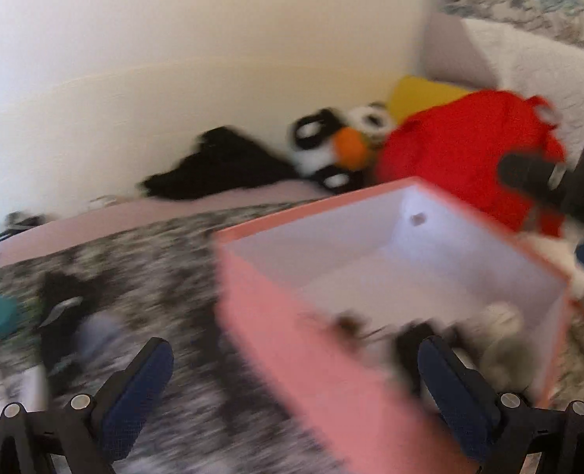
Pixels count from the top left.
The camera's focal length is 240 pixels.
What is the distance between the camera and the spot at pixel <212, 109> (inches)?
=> 23.5
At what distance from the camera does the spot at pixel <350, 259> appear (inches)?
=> 15.9
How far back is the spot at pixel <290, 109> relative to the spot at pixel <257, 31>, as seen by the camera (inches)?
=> 6.9
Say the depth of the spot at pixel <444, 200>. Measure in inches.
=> 14.3
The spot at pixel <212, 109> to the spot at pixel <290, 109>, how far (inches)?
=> 9.1
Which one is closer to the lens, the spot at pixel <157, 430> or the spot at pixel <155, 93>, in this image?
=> spot at pixel <157, 430>
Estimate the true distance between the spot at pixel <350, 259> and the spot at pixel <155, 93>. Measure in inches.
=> 24.5
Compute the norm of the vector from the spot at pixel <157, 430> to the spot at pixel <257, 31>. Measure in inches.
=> 32.9
